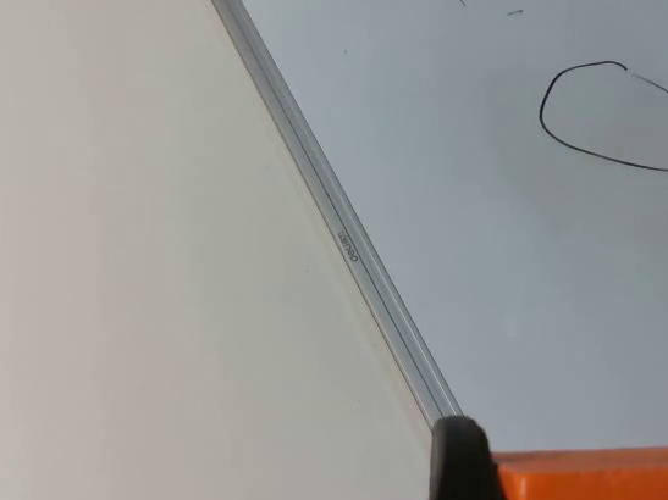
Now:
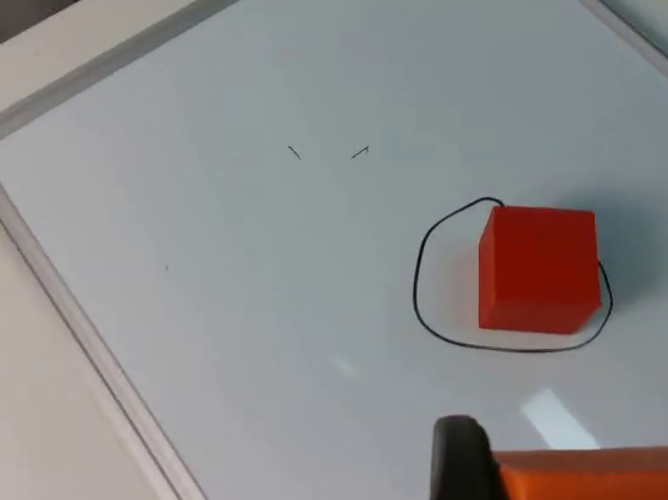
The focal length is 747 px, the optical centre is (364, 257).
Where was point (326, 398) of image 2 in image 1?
[455, 159]
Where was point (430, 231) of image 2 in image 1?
[561, 73]
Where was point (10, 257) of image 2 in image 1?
[225, 21]
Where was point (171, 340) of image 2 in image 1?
[338, 97]
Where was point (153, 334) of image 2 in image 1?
[325, 90]
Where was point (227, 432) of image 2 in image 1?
[371, 163]
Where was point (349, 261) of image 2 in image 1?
[491, 78]
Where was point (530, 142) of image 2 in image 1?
[655, 36]
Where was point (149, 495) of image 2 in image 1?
[300, 190]
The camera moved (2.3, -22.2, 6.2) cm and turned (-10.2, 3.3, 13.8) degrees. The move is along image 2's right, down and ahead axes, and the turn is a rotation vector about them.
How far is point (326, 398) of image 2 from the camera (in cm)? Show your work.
In image 1: (455, 159)
Lens distortion: small
Corrected for the turn = (455, 159) rotated by (10.2, -3.3, -13.8) degrees = (372, 6)
Disparity in y = 6 - 398 = -392 px
Pixels from centre = 6 - 257 = -251 px
Depth = (focal length * move down - pixels from centre * move ahead) / disparity = (747 * (-22.2) - (-251) * 6.2) / (-392) = (-16583.4 - (-1556.2)) / (-392) = -15027.2 / (-392) = 38.3 cm
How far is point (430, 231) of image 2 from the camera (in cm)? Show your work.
In image 1: (561, 73)
Lens distortion: small
Corrected for the turn = (561, 73) rotated by (10.2, -3.3, -13.8) degrees = (459, -112)
Disparity in y = -112 - 231 = -343 px
Pixels from centre = -112 - 257 = -369 px
Depth = (focal length * move down - pixels from centre * move ahead) / disparity = (747 * (-22.2) - (-369) * 6.2) / (-343) = (-16583.4 - (-2287.8)) / (-343) = -14295.6 / (-343) = 41.7 cm
